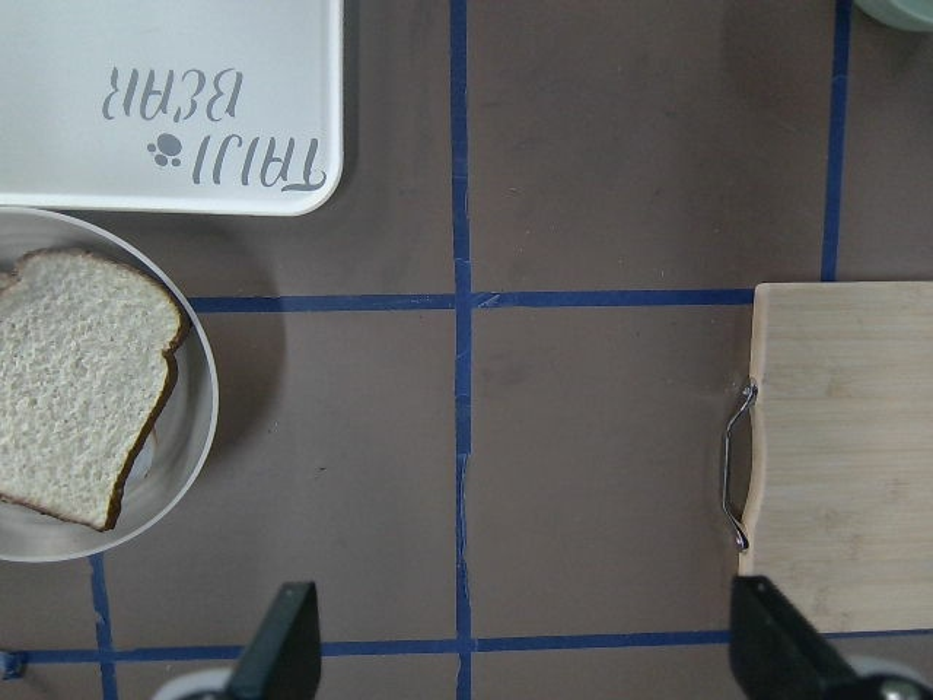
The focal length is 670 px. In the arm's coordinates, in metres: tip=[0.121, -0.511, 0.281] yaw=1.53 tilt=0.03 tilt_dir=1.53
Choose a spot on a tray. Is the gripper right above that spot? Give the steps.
Tray: at (166, 105)
Where the gripper would land: (477, 399)
Offset right in the picture ≈ -0.185 m
Offset up in the picture ≈ 0.186 m
Picture right, in the arm's axes = (cos(yaw), sin(yaw)) = (cos(1.53), sin(1.53)) = (0.041, 0.999)
Picture up, in the arm's axes = (-sin(yaw), cos(yaw)) = (-0.999, 0.041)
Move = offset right · picture right + offset up · picture up = -0.185 · (0.041, 0.999) + 0.186 · (-0.999, 0.041) = (-0.193, -0.177) m
Target = tip + move = (0.121, -0.511) + (-0.193, -0.177) = (-0.072, -0.688) m
Length of the move = √((-0.193)² + (-0.177)²) = 0.262 m
Lined up (within 0.02 m)? 0.262 ≥ 0.02, so no
